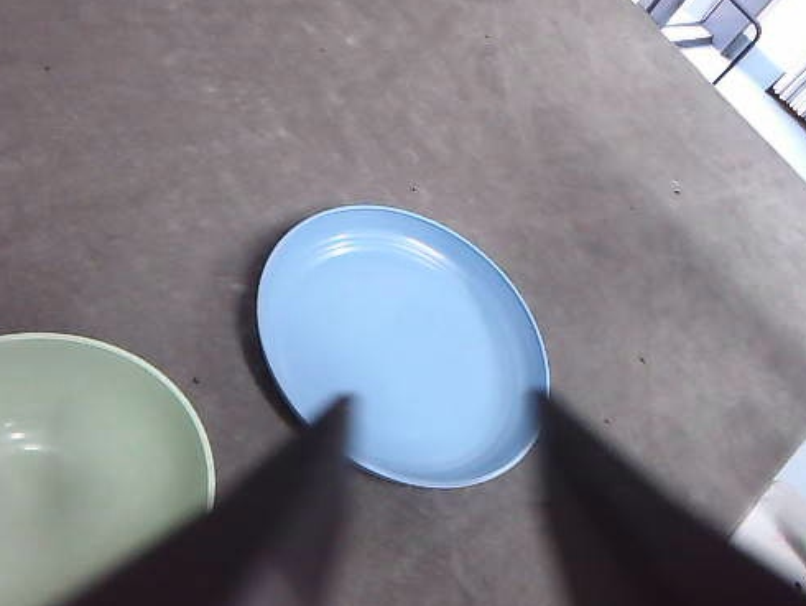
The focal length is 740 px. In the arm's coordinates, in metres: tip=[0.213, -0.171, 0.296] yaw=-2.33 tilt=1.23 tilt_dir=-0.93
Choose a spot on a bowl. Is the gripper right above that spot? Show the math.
Bowl: at (46, 470)
Going straight down, the gripper lands: below the picture
Offset right in the picture: about -0.080 m
Offset up in the picture: about 0.112 m
Picture right, in the arm's axes = (cos(yaw), sin(yaw)) = (cos(-2.33), sin(-2.33)) = (-0.688, -0.725)
Picture up, in the arm's axes = (-sin(yaw), cos(yaw)) = (0.725, -0.688)
Move = offset right * picture right + offset up * picture up = -0.080 * (-0.688, -0.725) + 0.112 * (0.725, -0.688) = (0.136, -0.019) m
New position = tip + move = (0.213, -0.171) + (0.136, -0.019) = (0.349, -0.190) m
Length of the move = sqrt(0.136^2 + (-0.019)^2) = 0.137 m
Lined up (within 0.02 m)? 0.137 >= 0.02, so no
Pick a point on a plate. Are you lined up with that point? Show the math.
Plate: at (400, 338)
Going straight down, the gripper lands: below the picture
Offset right in the picture: about 0.085 m
Offset up in the picture: about 0.237 m
Picture right, in the arm's axes = (cos(yaw), sin(yaw)) = (cos(-2.33), sin(-2.33)) = (-0.688, -0.725)
Picture up, in the arm's axes = (-sin(yaw), cos(yaw)) = (0.725, -0.688)
Move = offset right * picture right + offset up * picture up = 0.085 * (-0.688, -0.725) + 0.237 * (0.725, -0.688) = (0.113, -0.225) m
New position = tip + move = (0.213, -0.171) + (0.113, -0.225) = (0.326, -0.396) m
Length of the move = sqrt(0.113^2 + (-0.225)^2) = 0.252 m
Lined up (within 0.02 m)? 0.252 >= 0.02, so no
